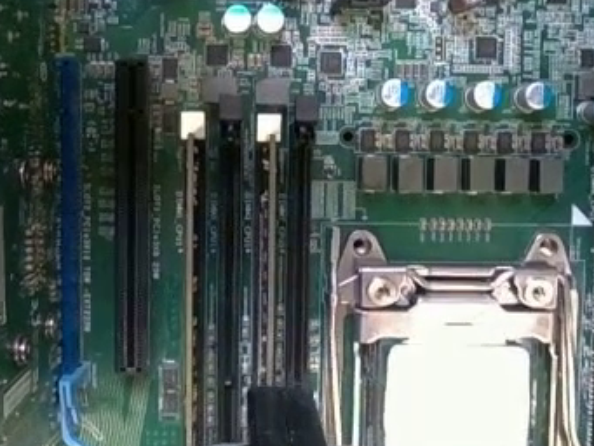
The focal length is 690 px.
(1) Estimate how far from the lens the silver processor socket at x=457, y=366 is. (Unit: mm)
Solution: 207
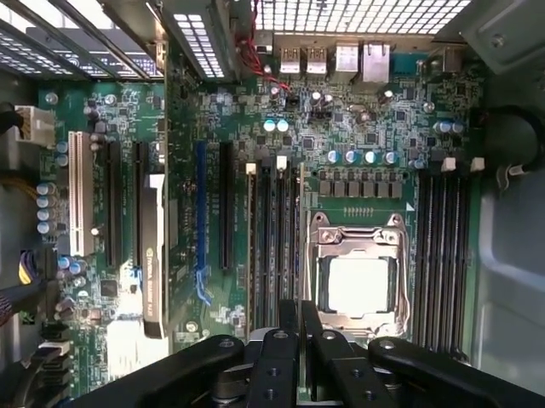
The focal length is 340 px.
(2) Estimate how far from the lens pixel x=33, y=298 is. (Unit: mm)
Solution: 190
